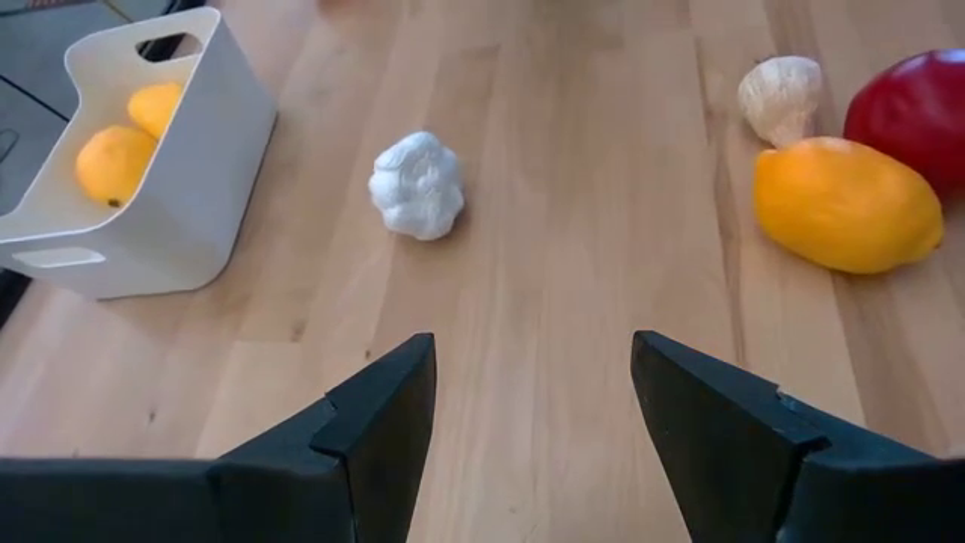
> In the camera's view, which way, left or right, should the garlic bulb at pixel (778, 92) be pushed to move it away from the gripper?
right
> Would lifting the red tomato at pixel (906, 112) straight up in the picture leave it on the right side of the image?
yes
